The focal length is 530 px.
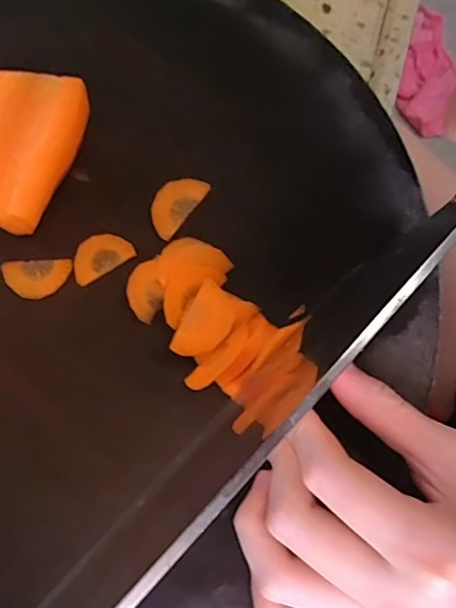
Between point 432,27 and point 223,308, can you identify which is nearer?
point 223,308

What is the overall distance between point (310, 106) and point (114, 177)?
87 mm

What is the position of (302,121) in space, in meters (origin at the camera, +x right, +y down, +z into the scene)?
(0.030, -0.075, 0.234)

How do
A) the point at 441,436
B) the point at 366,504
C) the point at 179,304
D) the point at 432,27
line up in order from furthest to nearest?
the point at 432,27, the point at 179,304, the point at 441,436, the point at 366,504

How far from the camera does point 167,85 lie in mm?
235

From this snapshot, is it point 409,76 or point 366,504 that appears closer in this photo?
point 366,504

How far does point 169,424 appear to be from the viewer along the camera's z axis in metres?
0.194

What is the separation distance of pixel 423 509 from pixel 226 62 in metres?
0.194

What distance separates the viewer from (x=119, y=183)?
0.742 ft

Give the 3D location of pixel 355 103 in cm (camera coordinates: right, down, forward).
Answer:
(5.3, -8.3, 23.7)

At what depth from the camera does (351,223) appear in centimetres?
22.1

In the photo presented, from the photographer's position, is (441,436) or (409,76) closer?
(441,436)

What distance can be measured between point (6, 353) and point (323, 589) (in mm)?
140

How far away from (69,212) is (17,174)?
2.7cm

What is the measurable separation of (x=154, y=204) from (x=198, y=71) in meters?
0.065

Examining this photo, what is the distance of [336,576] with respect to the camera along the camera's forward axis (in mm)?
152

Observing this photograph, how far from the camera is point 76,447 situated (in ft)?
0.619

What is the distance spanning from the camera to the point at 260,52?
245mm

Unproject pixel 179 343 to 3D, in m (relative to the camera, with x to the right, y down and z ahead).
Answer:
(-0.018, 0.015, 0.192)

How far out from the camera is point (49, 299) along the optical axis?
0.679 feet

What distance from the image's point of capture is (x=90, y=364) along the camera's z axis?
0.199 m

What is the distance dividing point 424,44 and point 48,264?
4.603 feet

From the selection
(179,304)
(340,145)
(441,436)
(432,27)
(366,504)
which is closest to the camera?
(366,504)
